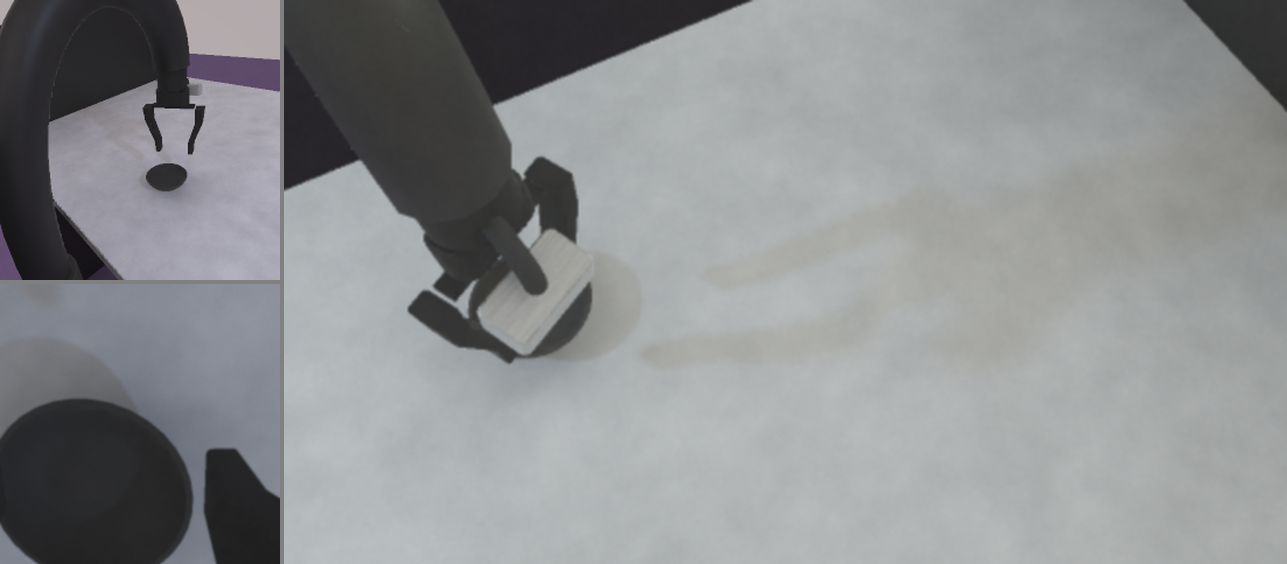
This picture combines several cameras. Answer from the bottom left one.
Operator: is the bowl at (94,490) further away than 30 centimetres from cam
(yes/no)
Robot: No.
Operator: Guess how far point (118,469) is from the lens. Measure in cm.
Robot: Around 19.4 centimetres.
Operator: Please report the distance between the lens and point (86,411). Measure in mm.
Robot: The depth is 174 millimetres.
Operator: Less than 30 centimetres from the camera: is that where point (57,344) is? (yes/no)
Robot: Yes.
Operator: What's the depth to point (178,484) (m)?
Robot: About 0.177 metres.
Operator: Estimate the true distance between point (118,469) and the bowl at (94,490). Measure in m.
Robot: Close to 0.017 metres.
